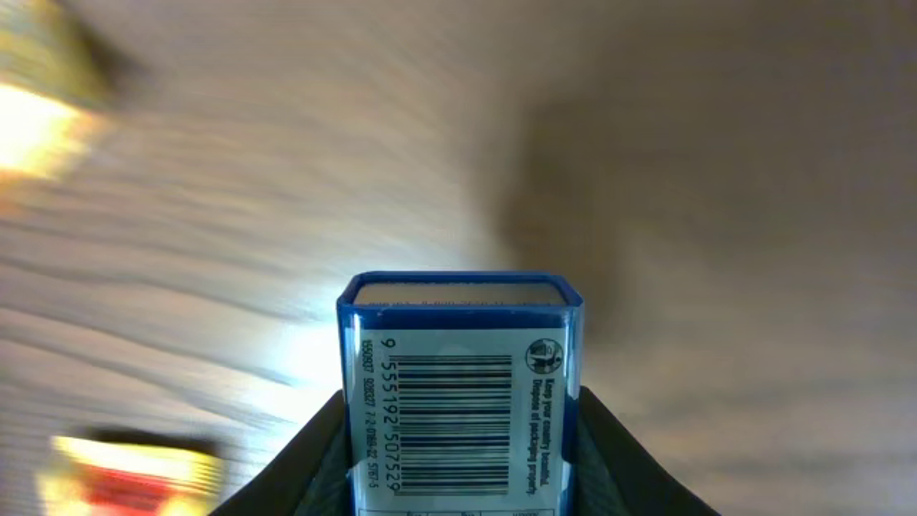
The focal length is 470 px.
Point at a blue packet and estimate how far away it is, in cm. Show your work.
Position in the image: (463, 346)
Opposite edges: (346, 394), (578, 394)
Apparent size = 578 − 346 = 232 px
Actual size ≈ 3.6 cm
Distance from the camera = focal length × actual size / apparent size = 470 × 3.6 / 232 = 7.3 cm
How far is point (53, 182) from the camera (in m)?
0.175
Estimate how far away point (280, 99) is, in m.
0.157
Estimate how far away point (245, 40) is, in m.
0.155
